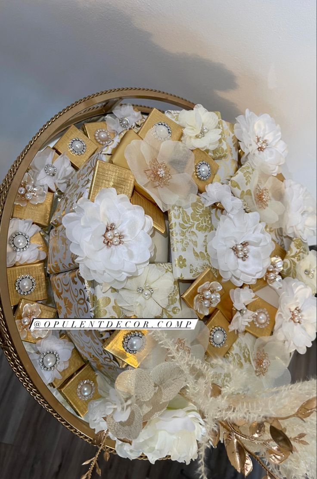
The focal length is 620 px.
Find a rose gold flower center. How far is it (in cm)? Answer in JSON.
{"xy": [261, 362], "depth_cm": 61.9}
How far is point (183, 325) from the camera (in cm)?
55.9
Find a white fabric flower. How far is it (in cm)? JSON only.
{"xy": [110, 237], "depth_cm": 53.7}
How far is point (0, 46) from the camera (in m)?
0.658
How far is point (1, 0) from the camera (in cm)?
62.8
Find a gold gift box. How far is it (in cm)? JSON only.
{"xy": [73, 390], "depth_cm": 60.5}
